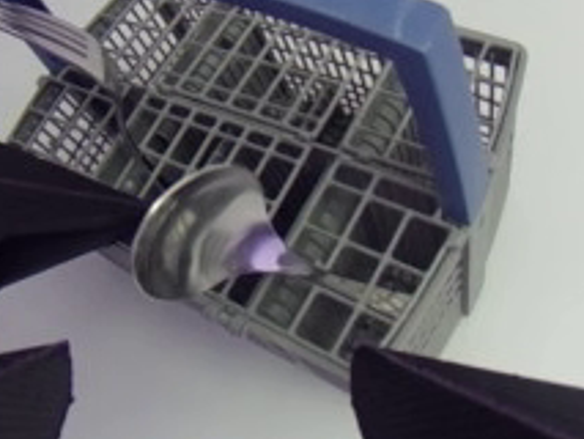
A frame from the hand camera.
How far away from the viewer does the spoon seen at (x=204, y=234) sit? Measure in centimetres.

15.7 centimetres.

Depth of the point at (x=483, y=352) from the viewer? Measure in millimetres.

305 millimetres.

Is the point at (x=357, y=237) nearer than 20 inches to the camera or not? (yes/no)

Yes.

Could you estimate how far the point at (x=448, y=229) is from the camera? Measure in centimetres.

20.9 centimetres.

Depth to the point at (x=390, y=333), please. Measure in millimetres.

202 millimetres.

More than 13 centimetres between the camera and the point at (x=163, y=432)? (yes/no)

Yes.

